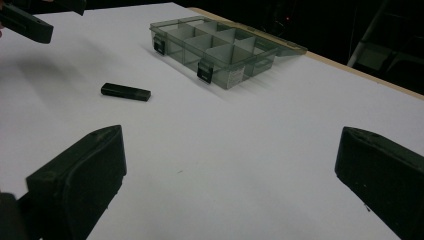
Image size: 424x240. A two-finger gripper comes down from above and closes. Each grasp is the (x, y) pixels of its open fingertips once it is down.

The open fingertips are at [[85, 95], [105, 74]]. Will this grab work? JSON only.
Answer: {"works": false, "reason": "misses"}

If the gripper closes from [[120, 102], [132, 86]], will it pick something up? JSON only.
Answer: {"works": true}

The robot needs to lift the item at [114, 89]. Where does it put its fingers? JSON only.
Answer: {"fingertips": [[120, 105], [137, 84]]}

